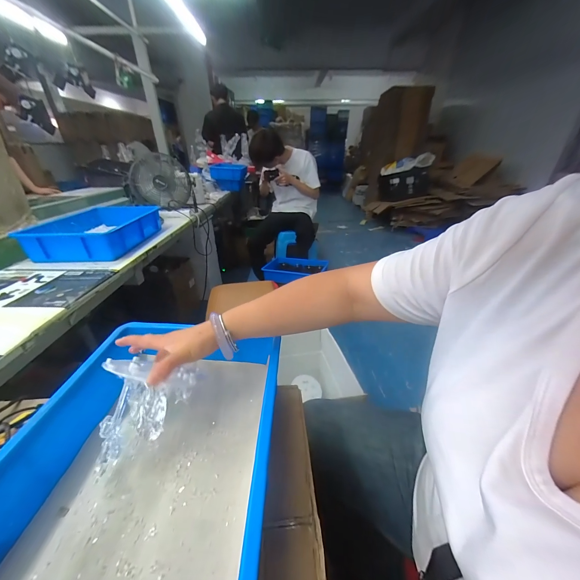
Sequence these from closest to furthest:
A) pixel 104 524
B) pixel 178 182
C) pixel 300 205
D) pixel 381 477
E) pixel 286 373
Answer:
1. pixel 104 524
2. pixel 381 477
3. pixel 286 373
4. pixel 178 182
5. pixel 300 205

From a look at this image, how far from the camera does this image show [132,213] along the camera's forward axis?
0.996 meters

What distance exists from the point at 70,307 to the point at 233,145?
6.839 ft

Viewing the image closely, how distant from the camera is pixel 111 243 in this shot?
28.04 inches

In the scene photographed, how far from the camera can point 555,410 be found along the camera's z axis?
0.514ft

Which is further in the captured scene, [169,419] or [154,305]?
[154,305]

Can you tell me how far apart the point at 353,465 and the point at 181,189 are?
1369 millimetres

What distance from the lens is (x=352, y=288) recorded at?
340 millimetres

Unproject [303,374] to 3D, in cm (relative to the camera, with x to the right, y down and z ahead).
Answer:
(5.6, 36.4, 105.7)

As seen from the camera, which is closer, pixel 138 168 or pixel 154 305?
pixel 138 168

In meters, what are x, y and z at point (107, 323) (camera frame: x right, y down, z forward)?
(-0.993, 0.184, 1.340)

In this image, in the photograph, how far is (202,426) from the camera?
362 millimetres

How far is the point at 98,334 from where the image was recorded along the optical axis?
1.301 meters

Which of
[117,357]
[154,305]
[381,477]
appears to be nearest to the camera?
[117,357]

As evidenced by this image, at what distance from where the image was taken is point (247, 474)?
0.311 m

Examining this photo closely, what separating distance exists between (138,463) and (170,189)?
1.208 m

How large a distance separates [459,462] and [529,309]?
0.424 feet

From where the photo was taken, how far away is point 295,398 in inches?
16.08

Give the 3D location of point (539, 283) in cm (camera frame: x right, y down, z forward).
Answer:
(18.5, -0.5, 18.2)

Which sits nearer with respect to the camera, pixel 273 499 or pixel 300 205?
pixel 273 499

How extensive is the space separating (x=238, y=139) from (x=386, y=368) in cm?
213.1

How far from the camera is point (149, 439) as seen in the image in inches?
11.66

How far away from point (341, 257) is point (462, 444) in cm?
242.9
